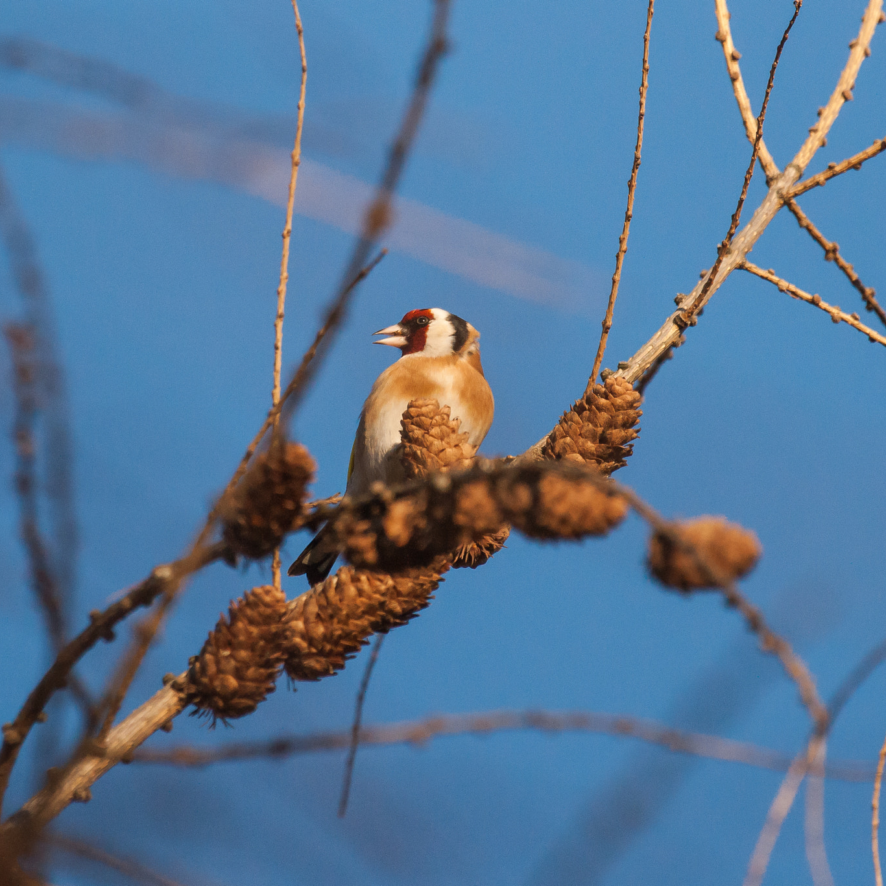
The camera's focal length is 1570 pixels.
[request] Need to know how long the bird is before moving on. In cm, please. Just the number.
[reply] 11.5
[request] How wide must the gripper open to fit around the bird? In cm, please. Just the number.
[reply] 4.6
